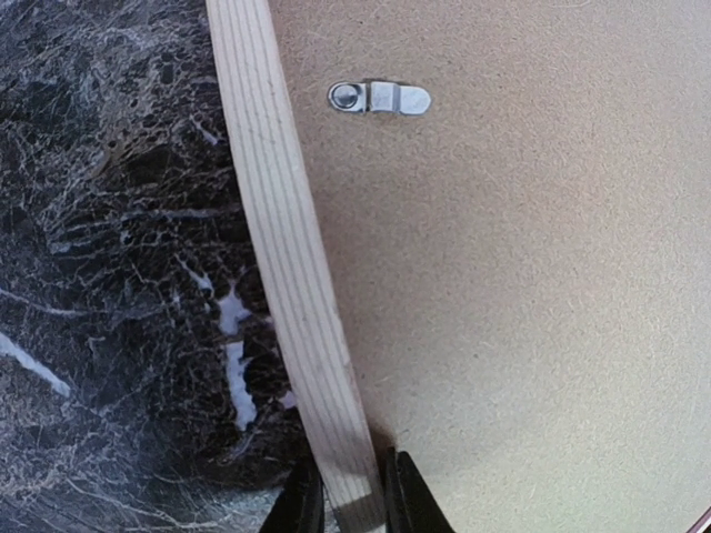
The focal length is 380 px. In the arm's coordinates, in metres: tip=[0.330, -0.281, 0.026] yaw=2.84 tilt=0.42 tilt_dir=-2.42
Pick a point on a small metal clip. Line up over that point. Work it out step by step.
Small metal clip: pixel (379, 97)
Spot straight below the gripper: (352, 465)
Gap right in the image ~ 0.010 m
Gap up in the image ~ 0.097 m
Image right, in the arm's axes = (cos(yaw), sin(yaw)) = (cos(2.84), sin(2.84)) = (-0.955, 0.297)
Image up, in the arm's axes = (-sin(yaw), cos(yaw)) = (-0.297, -0.955)
Move = gap right * image right + gap up * image up = 0.010 * (-0.955, 0.297) + 0.097 * (-0.297, -0.955) = (-0.038, -0.090) m
Goal = tip + move = (0.330, -0.281) + (-0.038, -0.090) = (0.292, -0.371) m
Length of the move = sqrt((-0.038)**2 + (-0.090)**2) = 0.098 m
Lined up already (within 0.02 m)? 0.098 >= 0.02, so no
